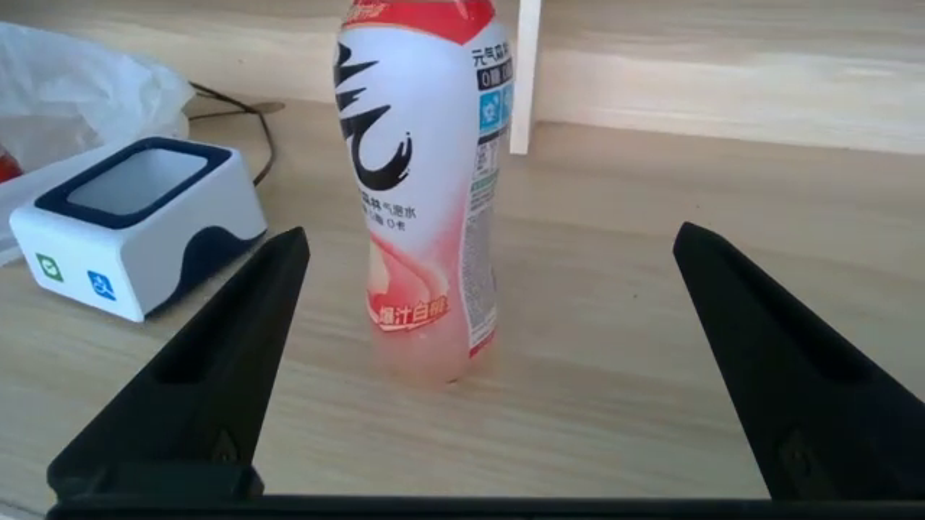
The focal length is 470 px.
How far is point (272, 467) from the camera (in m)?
0.208
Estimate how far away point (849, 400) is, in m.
0.070
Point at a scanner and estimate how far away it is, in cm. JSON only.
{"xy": [133, 224], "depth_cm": 25.7}
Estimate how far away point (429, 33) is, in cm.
14.0
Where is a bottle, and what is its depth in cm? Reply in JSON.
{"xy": [427, 188], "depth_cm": 16.7}
